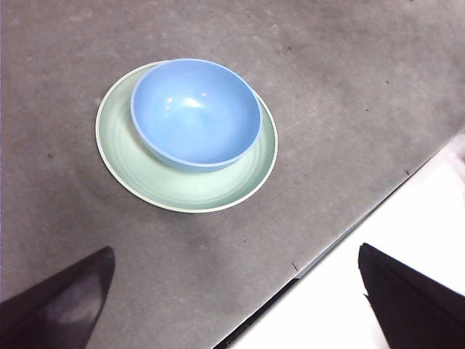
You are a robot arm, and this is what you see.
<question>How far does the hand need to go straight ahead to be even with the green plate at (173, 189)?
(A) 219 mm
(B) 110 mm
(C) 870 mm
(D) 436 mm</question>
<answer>(A)</answer>
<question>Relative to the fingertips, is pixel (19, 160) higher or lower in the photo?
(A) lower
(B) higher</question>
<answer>(B)</answer>
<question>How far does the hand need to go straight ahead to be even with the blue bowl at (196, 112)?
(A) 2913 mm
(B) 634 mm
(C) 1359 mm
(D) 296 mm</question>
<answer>(D)</answer>
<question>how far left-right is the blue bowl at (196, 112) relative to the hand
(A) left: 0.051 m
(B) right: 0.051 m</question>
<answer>(A)</answer>
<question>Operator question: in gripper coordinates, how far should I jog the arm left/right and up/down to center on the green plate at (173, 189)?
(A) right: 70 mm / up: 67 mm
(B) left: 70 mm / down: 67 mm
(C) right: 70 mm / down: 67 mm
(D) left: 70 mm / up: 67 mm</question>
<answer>(B)</answer>
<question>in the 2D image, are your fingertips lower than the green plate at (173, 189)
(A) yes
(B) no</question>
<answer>(A)</answer>
